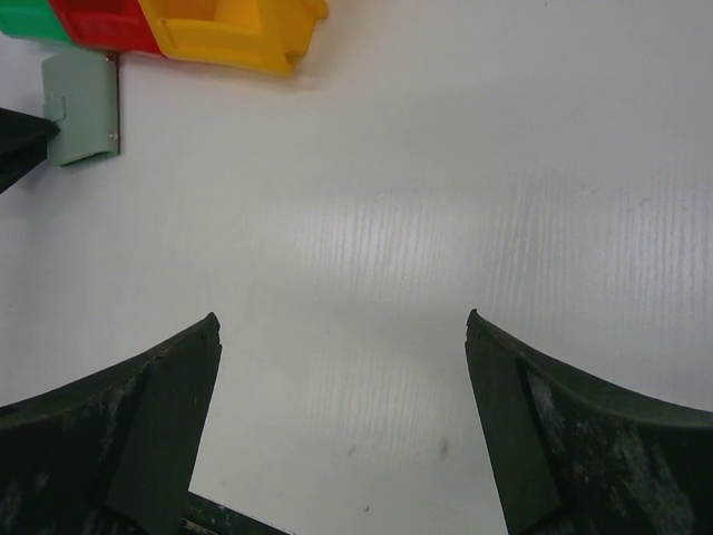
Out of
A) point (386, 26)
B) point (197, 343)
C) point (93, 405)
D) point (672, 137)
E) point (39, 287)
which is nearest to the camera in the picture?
point (93, 405)

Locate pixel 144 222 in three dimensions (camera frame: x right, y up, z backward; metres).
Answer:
(-0.187, 0.041, -0.379)

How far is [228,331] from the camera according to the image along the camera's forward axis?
0.332 metres

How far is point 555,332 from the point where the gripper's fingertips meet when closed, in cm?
14.7

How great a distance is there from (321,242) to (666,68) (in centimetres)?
22.1

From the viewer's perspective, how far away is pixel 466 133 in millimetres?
268

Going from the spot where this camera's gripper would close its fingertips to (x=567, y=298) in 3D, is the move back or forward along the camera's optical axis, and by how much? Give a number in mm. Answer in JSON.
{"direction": "forward", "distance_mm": 89}

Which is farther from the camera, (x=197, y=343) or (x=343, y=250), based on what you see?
(x=343, y=250)

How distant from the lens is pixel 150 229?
1.230 feet

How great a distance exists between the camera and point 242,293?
33.0 cm

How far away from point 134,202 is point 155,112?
0.082 m

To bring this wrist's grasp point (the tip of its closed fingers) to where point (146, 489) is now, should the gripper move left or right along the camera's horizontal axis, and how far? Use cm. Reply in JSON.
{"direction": "left", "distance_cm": 4.2}

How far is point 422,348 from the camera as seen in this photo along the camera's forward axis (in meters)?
0.270

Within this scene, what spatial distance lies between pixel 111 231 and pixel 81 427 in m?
0.372

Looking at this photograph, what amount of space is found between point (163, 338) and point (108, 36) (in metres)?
0.257

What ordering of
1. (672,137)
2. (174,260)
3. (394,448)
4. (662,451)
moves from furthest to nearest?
(174,260)
(394,448)
(672,137)
(662,451)

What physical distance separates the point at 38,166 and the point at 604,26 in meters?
0.516

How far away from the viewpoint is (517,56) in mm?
259

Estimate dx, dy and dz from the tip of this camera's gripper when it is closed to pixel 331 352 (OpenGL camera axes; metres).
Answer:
(-0.013, -0.036, -0.146)

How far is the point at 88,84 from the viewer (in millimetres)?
394

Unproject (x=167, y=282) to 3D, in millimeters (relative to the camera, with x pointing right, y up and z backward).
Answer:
(-160, -10, -362)

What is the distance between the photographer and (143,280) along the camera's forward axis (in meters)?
0.374

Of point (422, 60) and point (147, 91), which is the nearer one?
point (422, 60)

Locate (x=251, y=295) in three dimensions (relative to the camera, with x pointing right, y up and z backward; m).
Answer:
(-0.081, -0.019, -0.326)

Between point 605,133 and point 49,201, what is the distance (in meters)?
0.491

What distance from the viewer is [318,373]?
0.979 ft

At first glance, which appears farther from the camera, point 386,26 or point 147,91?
point 147,91
